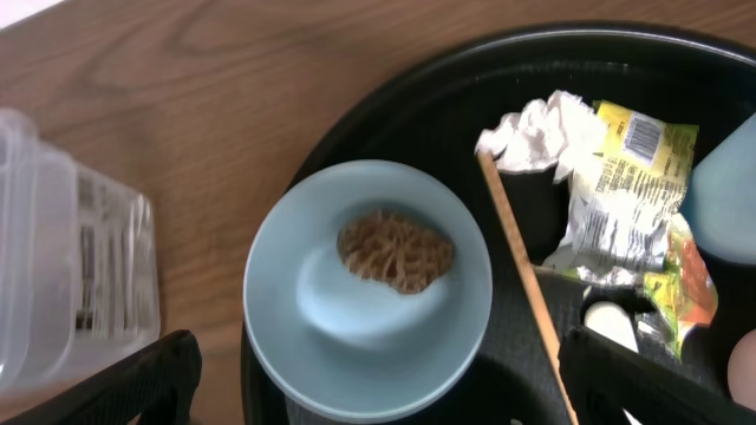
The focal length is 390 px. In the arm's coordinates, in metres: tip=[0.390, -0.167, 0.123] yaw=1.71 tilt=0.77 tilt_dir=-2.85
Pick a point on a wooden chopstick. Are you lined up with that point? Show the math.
Wooden chopstick: at (549, 338)
Spot straight below the gripper: (412, 339)
Offset right in the image ≈ 0.074 m
Offset up in the image ≈ 0.001 m
Image right, in the arm's axes = (cos(yaw), sin(yaw)) = (cos(1.71), sin(1.71)) = (-0.139, 0.990)
Image up, in the arm's axes = (-sin(yaw), cos(yaw)) = (-0.990, -0.139)
Move = offset right × image right + offset up × image up = 0.074 × (-0.139, 0.990) + 0.001 × (-0.990, -0.139) = (-0.011, 0.073) m
Goal = tip + move = (0.390, -0.167) + (-0.011, 0.073) = (0.379, -0.094) m
Distance to move = √((-0.011)² + 0.073²) = 0.074 m
Lined up (within 0.02 m)? 0.074 ≥ 0.02, so no
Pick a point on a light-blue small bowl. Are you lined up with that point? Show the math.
Light-blue small bowl: at (366, 348)
Spot straight below the gripper: (412, 339)
Offset right in the image ≈ -0.026 m
Offset up in the image ≈ -0.005 m
Image right, in the arm's axes = (cos(yaw), sin(yaw)) = (cos(1.71), sin(1.71)) = (-0.139, 0.990)
Image up, in the arm's axes = (-sin(yaw), cos(yaw)) = (-0.990, -0.139)
Move = offset right × image right + offset up × image up = -0.026 × (-0.139, 0.990) + (-0.005) × (-0.990, -0.139) = (0.009, -0.025) m
Goal = tip + move = (0.390, -0.167) + (0.009, -0.025) = (0.399, -0.192) m
Distance to move = √(0.009² + (-0.025)²) = 0.027 m
Lined up (within 0.02 m)? 0.027 ≥ 0.02, so no
